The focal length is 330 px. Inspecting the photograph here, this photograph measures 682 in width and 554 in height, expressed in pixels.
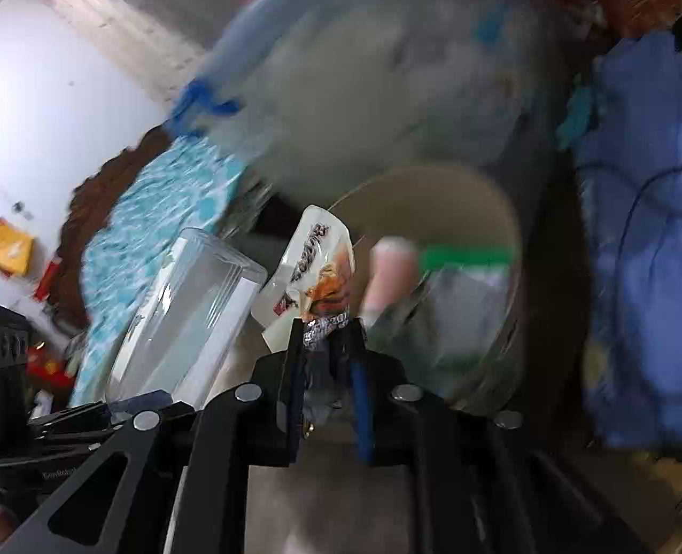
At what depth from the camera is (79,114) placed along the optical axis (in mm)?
1642

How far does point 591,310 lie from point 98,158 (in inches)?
107.30

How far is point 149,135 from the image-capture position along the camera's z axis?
2008 millimetres

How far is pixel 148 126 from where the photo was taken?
1999 millimetres

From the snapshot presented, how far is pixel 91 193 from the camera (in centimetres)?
181.9

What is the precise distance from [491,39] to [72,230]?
102.12 inches

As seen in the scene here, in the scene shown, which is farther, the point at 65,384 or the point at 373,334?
the point at 65,384

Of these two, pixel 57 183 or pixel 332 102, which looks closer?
pixel 332 102

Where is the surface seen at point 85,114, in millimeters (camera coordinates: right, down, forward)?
(-1895, -1182, 1674)

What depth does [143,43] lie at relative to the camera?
1.320 metres

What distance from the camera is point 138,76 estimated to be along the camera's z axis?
1.764m

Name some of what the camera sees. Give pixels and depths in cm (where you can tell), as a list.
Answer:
- round tan bin [485,209]: 20.0 cm
- blue-handled plastic-lined bin [378,69]: 19.1 cm
- white floor [2,122]
- blue garment [671,258]

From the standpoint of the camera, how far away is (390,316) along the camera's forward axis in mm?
221

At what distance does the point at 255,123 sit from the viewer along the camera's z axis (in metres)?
0.320

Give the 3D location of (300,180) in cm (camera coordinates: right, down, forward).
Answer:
(-5.2, -12.5, 41.1)

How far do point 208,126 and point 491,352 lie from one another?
0.389 metres

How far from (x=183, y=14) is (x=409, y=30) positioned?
4.885ft
